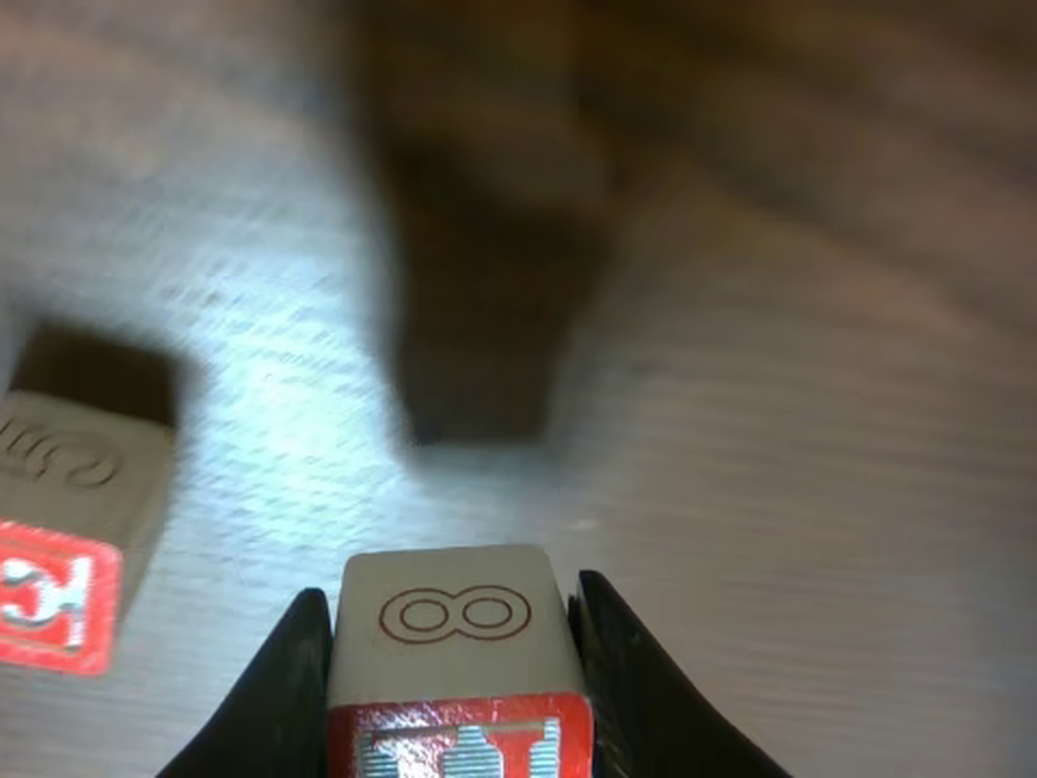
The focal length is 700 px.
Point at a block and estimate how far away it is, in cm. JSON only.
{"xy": [456, 699], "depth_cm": 7.6}
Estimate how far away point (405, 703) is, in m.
0.076
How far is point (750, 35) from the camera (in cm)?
9.5
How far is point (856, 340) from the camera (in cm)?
11.9
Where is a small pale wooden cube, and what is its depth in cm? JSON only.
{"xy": [31, 530], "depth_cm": 10.0}
